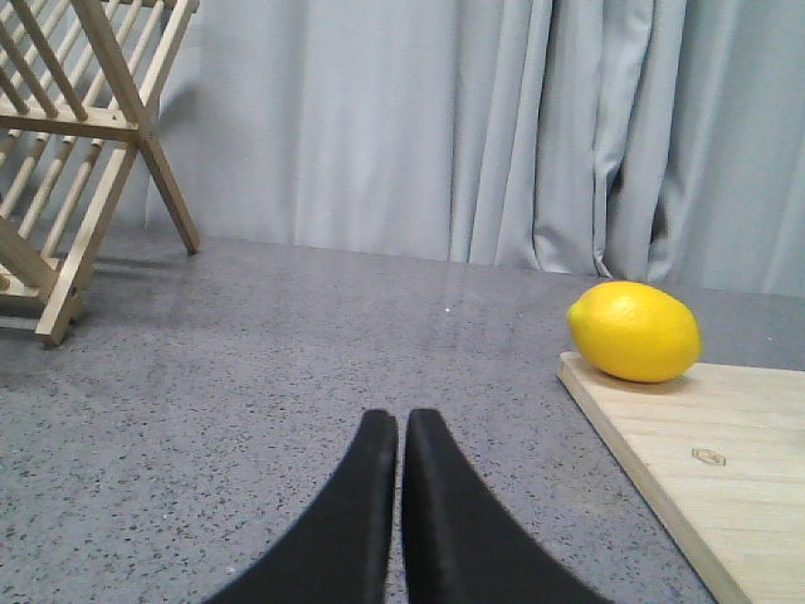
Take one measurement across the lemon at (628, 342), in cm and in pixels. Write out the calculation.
Real size ≈ 6.4 cm
Edge pixels: (612, 375), (656, 288)
Apparent size = sqrt((656 - 612)^2 + (375 - 288)^2) = 97 px
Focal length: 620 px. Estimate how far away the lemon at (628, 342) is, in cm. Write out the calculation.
Distance = focal length * real size / apparent size = 620 * 6.4 / 97 = 40.9 cm
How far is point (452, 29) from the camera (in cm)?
71.6
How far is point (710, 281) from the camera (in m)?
0.816
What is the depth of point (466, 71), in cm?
74.2
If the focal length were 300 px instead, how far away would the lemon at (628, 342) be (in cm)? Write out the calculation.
Distance = focal length * real size / apparent size = 300 * 6.4 / 97 = 19.8 cm
